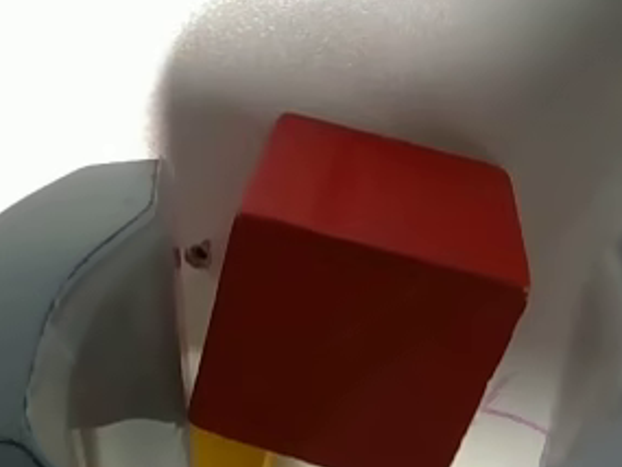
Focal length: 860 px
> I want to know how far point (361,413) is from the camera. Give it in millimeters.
Roughly 122 millimeters
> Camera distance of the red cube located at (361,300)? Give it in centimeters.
Roughly 11.5 centimeters
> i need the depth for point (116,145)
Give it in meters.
Roughly 0.157 meters
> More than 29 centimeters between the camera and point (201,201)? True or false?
False
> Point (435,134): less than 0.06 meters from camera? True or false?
False
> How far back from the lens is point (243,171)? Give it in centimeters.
Roughly 15.7 centimeters
